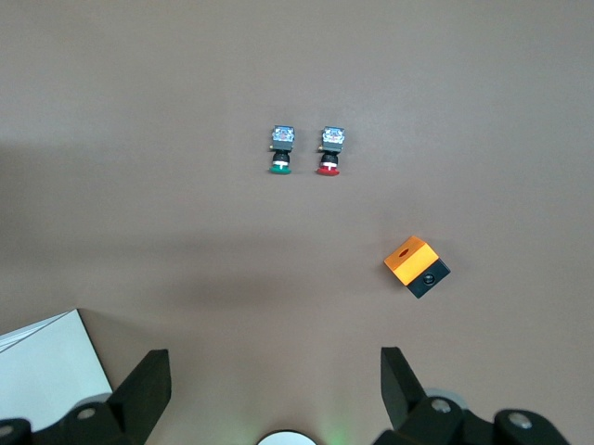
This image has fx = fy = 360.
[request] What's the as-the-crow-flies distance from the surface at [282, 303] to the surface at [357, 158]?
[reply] Looks like 11.9in.
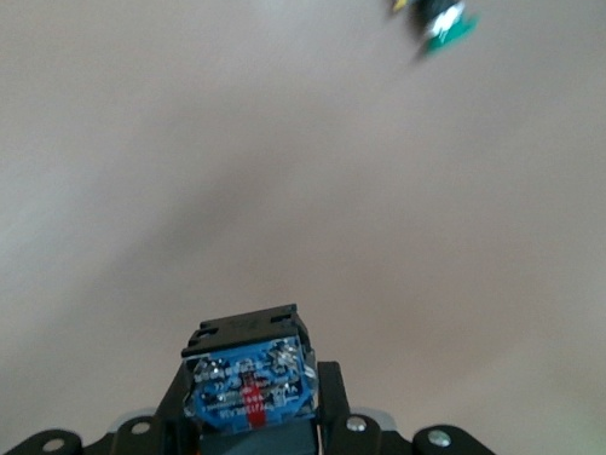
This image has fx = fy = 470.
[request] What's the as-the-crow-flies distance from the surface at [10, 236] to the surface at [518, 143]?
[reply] Looks like 16.2in.
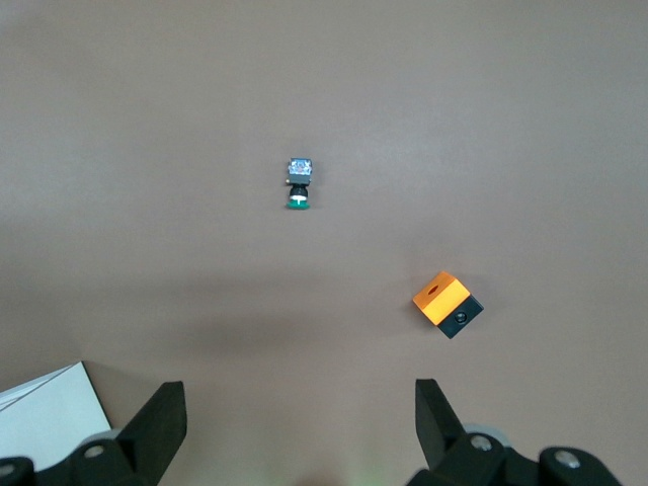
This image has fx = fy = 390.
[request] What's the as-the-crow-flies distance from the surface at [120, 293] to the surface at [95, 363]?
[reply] Looks like 5.4in.
